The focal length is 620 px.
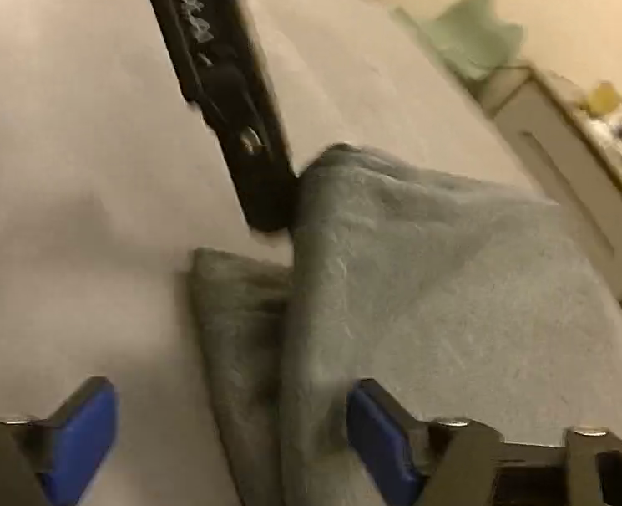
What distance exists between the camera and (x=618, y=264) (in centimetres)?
128.1

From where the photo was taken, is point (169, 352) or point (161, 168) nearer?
point (169, 352)

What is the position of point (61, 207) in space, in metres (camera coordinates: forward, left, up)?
(0.204, 0.087, 0.016)

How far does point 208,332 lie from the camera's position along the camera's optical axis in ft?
0.666

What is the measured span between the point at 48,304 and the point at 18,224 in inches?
1.24

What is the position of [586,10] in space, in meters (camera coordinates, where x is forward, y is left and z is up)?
(1.598, -0.823, 0.705)

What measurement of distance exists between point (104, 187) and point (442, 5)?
1.938m

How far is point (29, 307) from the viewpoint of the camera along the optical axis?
16.9 centimetres

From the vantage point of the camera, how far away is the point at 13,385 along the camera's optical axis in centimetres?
14.9

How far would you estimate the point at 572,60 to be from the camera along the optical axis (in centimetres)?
163.8

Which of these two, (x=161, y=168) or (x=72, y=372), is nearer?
(x=72, y=372)

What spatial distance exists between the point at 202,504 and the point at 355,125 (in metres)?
0.327

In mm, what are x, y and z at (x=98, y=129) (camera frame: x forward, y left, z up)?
(245, 88, 52)

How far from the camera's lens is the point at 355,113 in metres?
0.456

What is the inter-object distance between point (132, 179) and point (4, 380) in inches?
4.36

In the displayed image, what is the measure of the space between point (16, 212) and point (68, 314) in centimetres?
4.2

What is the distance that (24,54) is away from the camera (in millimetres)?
245

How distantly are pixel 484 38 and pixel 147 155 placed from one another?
176.2 cm

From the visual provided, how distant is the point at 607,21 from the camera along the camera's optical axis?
1.557m

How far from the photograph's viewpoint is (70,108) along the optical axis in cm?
24.2
